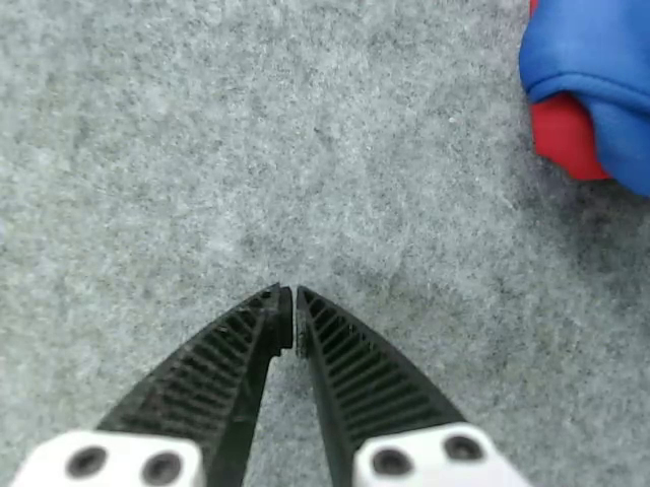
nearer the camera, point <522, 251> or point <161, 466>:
Point <161, 466>.
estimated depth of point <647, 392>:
145 millimeters.
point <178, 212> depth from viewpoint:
139 millimeters.
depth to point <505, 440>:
140 millimeters.
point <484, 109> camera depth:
150 millimeters.
